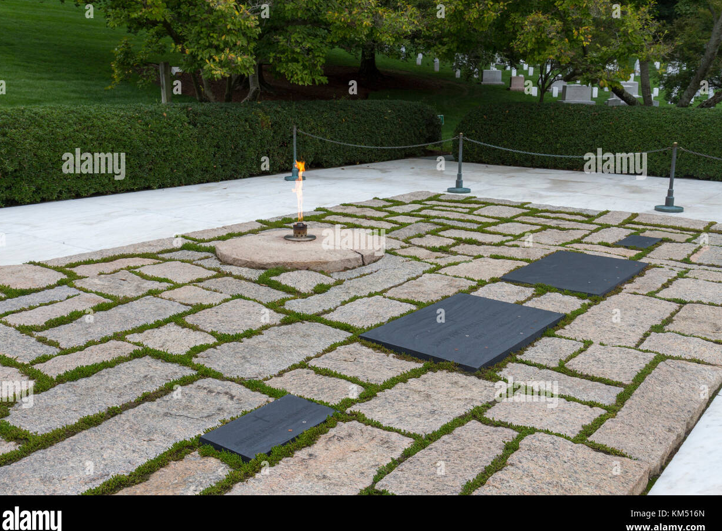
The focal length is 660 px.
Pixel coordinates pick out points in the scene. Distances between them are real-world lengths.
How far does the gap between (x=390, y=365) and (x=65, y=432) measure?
1.91m

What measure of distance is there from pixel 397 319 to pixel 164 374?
176 centimetres

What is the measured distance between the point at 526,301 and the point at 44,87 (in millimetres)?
16895

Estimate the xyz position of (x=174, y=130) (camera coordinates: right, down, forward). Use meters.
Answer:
(-3.14, -2.28, 11.14)

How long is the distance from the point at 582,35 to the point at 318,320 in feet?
34.5

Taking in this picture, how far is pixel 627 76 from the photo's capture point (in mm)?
12992

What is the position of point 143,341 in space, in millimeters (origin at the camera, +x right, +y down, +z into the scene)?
(-1481, 515, 4494)

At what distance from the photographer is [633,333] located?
15.6 ft

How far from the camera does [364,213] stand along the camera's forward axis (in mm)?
9050

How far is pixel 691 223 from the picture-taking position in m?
8.72

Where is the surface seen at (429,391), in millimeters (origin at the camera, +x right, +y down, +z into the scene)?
(397, 733, 3834)

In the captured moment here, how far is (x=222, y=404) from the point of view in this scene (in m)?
3.63

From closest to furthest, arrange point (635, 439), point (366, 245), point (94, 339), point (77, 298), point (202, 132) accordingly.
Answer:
point (635, 439)
point (94, 339)
point (77, 298)
point (366, 245)
point (202, 132)

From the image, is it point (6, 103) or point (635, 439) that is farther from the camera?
point (6, 103)

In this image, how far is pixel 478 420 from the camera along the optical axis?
350 cm

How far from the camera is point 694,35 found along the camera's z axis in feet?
59.6

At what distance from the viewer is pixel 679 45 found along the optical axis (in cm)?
1799

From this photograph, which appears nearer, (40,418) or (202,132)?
(40,418)

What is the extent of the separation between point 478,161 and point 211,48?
284 inches

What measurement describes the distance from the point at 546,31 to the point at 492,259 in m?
8.04

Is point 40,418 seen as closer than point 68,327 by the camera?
Yes

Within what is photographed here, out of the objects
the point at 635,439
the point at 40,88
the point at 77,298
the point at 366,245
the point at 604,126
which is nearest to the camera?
the point at 635,439

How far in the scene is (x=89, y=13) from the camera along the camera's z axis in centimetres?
1384
